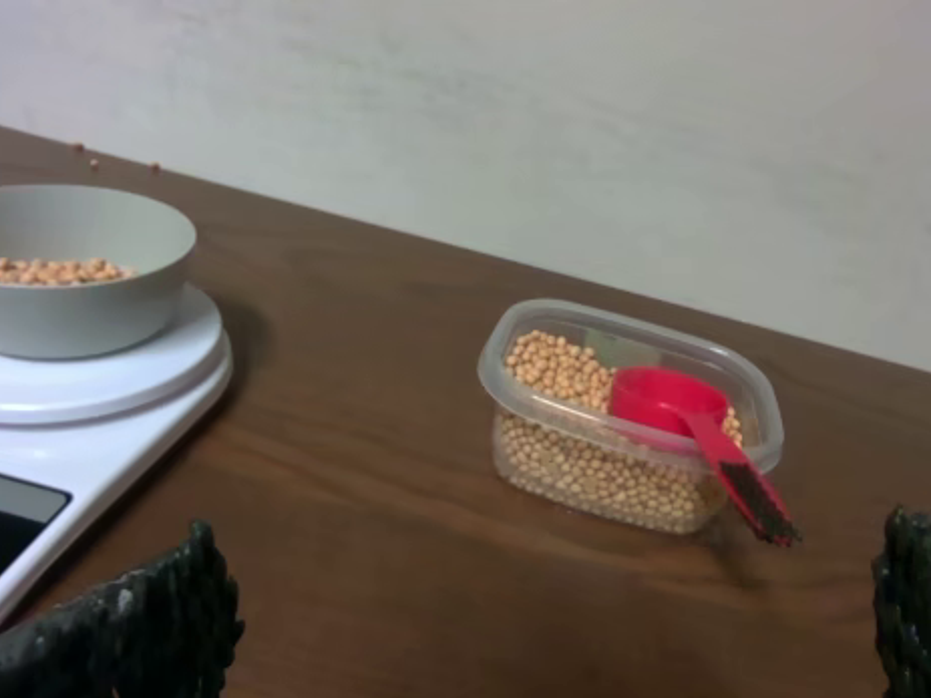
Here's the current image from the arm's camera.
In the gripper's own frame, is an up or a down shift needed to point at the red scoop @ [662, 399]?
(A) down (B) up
A
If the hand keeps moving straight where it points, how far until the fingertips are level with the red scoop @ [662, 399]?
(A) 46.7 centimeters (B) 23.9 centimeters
B
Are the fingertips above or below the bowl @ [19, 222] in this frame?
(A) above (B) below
B
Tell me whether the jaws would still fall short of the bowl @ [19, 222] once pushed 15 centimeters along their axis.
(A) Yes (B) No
A
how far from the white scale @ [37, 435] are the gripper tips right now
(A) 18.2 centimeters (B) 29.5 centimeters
B
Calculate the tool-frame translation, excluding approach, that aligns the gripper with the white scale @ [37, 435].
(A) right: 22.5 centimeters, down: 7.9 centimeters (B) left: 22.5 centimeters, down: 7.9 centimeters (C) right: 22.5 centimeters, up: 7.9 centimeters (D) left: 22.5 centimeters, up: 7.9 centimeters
B
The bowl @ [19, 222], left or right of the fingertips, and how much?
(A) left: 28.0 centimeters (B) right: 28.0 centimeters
A
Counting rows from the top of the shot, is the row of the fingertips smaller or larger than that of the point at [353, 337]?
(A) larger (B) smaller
A
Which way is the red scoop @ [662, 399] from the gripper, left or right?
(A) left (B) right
B
